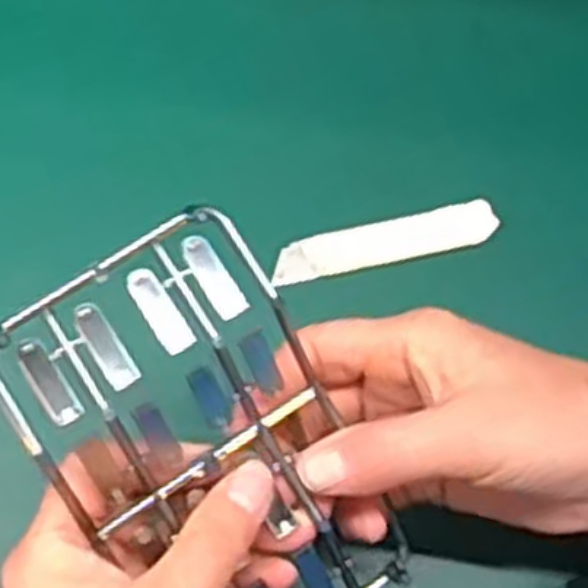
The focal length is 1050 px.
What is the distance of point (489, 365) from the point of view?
1.131 feet

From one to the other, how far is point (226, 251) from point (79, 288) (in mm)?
47

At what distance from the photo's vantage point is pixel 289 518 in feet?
1.143

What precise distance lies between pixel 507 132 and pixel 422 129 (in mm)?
46

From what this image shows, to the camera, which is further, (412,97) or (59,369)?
(412,97)

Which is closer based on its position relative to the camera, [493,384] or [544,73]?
[493,384]

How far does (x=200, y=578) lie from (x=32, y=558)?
5.3cm

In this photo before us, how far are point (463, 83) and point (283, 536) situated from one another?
311mm

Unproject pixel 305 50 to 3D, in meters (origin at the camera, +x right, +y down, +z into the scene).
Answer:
(0.006, -0.132, 0.559)

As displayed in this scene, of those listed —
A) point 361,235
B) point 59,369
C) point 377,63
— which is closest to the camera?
point 59,369

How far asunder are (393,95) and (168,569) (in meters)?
0.333

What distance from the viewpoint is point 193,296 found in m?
0.327

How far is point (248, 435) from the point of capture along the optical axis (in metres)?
0.349

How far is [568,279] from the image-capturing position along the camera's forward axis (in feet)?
1.978

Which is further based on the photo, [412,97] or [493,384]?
[412,97]

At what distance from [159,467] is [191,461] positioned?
0.46 inches

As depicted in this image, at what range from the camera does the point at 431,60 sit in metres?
0.565

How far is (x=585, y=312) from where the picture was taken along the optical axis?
1.988 ft

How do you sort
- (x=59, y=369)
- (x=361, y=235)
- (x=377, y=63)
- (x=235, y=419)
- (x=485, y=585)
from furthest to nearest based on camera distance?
(x=377, y=63) → (x=361, y=235) → (x=485, y=585) → (x=235, y=419) → (x=59, y=369)

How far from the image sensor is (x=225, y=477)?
13.47 inches

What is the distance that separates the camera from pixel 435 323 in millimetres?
360

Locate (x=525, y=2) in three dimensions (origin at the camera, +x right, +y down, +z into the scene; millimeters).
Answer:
(123, -155, 555)

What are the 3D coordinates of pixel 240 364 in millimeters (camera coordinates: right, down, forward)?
(-17, 22, 336)
